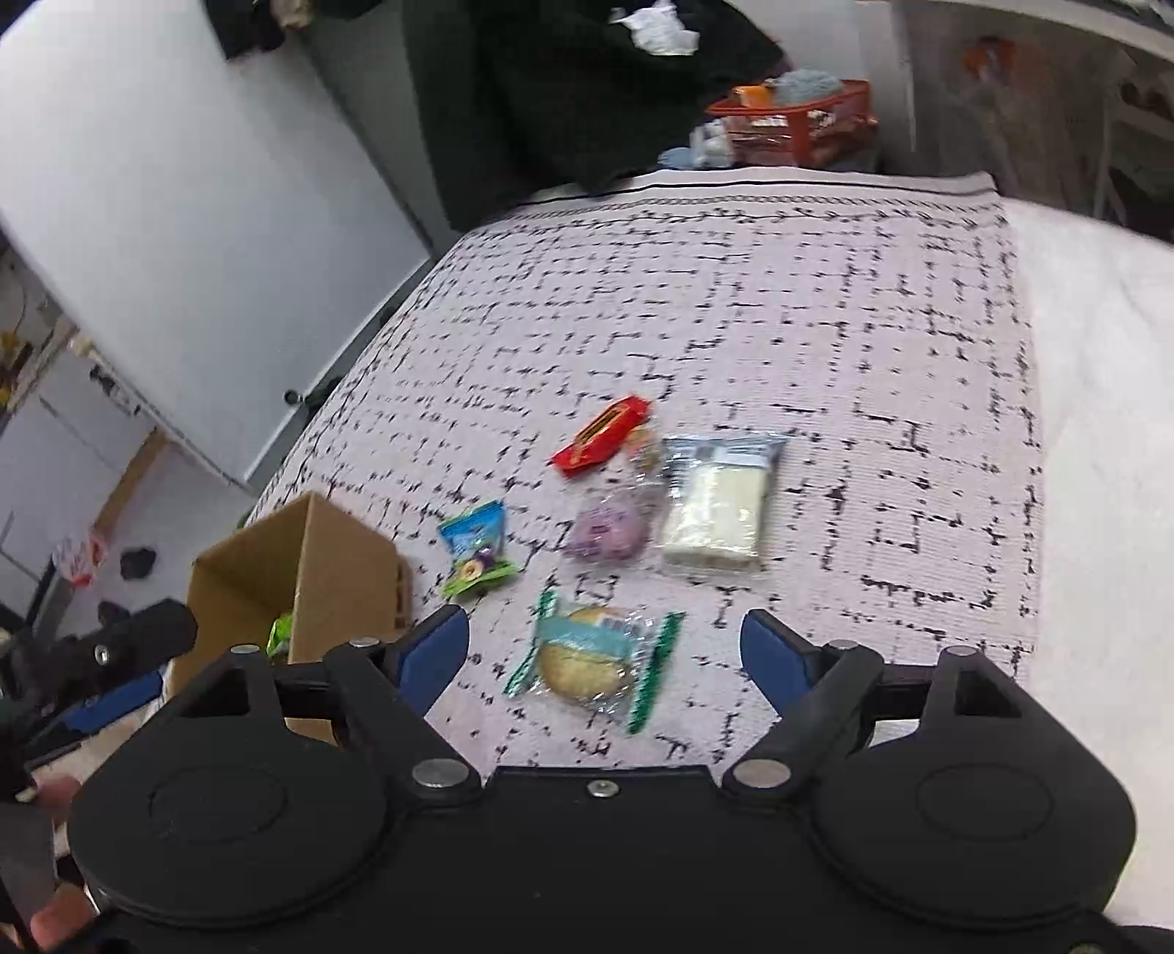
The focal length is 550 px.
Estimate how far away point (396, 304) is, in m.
1.576
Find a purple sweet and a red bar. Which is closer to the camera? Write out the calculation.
Purple sweet: pixel (610, 533), depth ≈ 29.0 cm
Red bar: pixel (602, 434), depth ≈ 34.8 cm
Comparison: 29.0 < 34.8
Answer: purple sweet
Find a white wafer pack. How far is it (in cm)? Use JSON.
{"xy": [716, 511], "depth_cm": 27.4}
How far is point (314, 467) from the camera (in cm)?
48.0
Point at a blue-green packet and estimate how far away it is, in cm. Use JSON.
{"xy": [478, 547], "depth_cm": 33.0}
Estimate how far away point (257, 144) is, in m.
1.029
